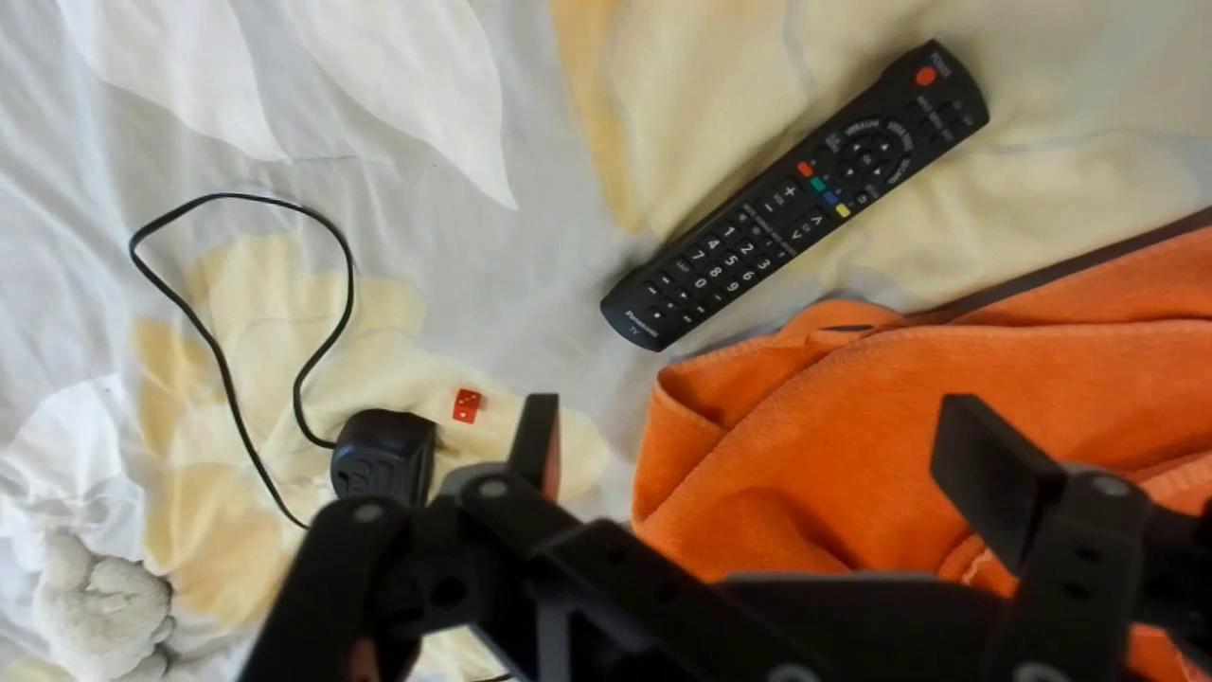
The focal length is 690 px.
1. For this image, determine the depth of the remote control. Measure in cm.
34.0
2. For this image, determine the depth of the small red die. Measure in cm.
46.0
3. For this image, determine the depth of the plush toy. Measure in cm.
62.6
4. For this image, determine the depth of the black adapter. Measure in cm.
46.9
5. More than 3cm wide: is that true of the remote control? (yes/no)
yes
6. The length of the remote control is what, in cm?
21.2
